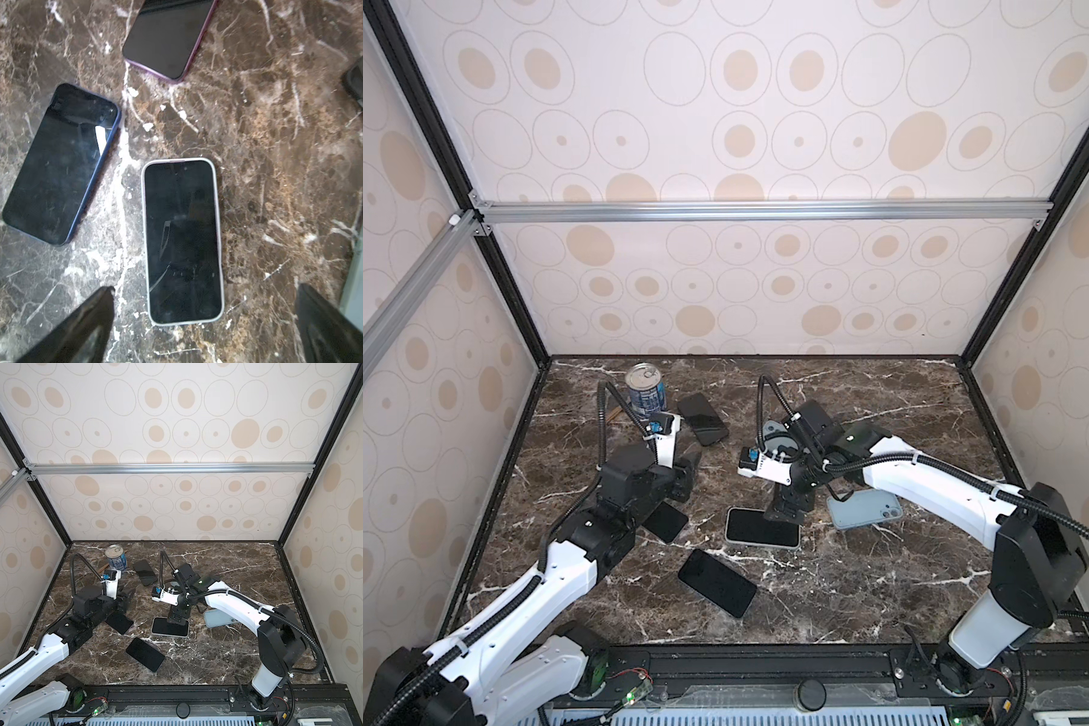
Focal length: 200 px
Distance of the purple-rimmed phone at pixel (168, 38) relative to pixel (2, 241), in inches?
Answer:
10.2
Find the distance between the purple-rimmed phone at pixel (168, 38) and the camera. Give it in inches.
Answer:
8.7
Find the distance between pixel (130, 214) and the camera. Give it in inches.
Answer:
8.6
In this picture, how far from the camera is pixel (56, 222), in inches?
Answer:
8.5
Any idea how far pixel (56, 222) is from pixel (331, 241), in inches?
Answer:
11.1
Find the distance between pixel (316, 257) and pixel (130, 214). Give it in inches.
Answer:
7.8
